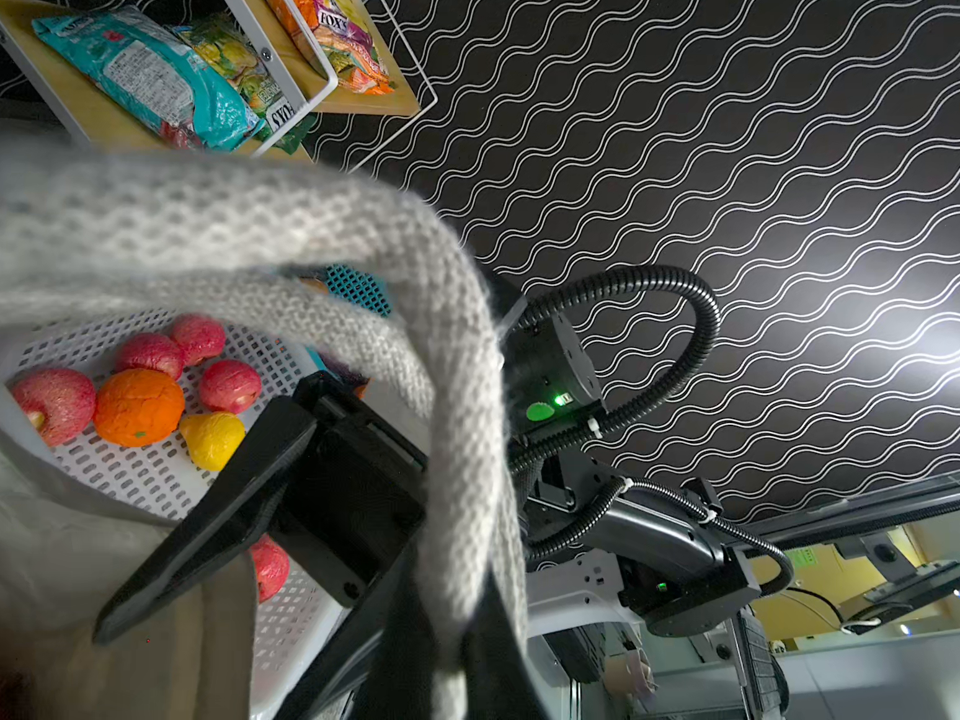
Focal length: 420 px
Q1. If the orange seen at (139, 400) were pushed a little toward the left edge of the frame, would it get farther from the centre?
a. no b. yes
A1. b

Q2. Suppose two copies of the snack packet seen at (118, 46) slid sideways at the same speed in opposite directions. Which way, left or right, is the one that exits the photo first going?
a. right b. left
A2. b

